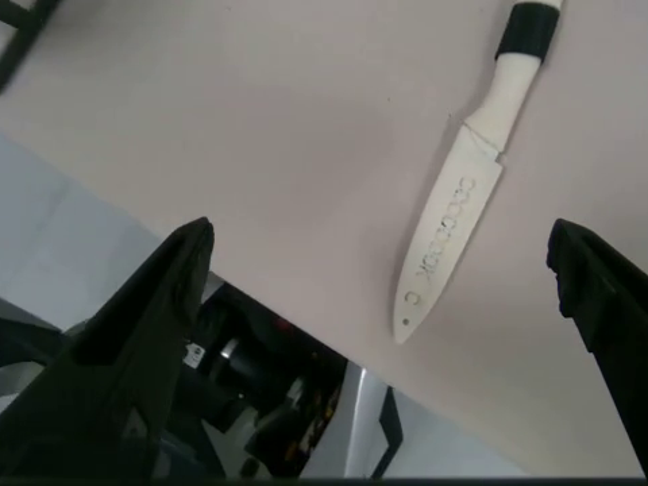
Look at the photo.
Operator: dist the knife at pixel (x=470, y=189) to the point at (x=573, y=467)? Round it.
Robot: approx 15 centimeters
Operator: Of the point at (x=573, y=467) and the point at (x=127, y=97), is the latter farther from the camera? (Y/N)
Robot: Y
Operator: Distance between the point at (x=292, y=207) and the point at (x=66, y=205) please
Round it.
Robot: roughly 108 centimeters
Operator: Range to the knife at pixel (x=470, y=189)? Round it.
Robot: The depth is 21 centimeters.
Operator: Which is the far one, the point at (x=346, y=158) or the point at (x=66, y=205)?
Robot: Farther: the point at (x=66, y=205)
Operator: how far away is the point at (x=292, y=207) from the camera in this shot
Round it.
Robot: About 24 centimeters from the camera.
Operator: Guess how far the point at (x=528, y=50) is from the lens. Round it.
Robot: Estimated at 20 centimeters.
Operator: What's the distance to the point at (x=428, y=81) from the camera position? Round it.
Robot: Approximately 22 centimeters.
